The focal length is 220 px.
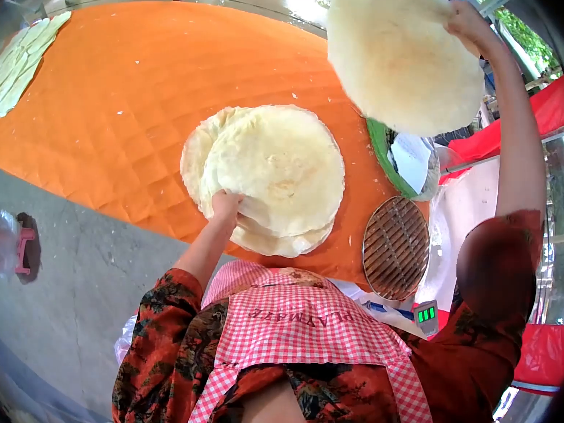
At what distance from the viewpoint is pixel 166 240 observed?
3.926 ft

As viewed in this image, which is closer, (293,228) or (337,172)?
(293,228)

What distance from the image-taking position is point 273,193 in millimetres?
591

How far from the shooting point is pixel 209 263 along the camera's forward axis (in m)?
0.41

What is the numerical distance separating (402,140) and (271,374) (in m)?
0.94

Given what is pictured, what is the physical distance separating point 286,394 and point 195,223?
1.541 feet

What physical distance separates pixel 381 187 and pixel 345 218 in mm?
227

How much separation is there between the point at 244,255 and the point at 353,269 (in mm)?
353

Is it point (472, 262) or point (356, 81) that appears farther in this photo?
point (356, 81)

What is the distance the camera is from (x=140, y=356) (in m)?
0.19

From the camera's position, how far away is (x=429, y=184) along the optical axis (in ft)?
2.75

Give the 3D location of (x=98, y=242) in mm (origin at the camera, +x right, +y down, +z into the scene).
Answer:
(-1159, 193, 1046)

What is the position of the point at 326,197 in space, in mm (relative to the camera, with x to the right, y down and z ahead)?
(129, -42, 645)

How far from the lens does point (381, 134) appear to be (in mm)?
766

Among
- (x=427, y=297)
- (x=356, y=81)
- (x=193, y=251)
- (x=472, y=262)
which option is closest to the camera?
(x=472, y=262)

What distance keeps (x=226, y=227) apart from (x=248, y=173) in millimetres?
192

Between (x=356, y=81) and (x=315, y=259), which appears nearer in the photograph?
(x=356, y=81)

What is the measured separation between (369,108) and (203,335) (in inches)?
22.95

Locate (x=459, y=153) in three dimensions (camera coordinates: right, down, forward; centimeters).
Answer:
(153.3, -49.2, 140.3)

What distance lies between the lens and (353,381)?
15.9 centimetres

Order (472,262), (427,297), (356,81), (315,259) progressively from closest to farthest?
(472,262)
(356,81)
(315,259)
(427,297)

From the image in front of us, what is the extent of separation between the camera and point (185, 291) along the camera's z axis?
1.096ft

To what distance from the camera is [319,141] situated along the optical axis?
66.9 cm
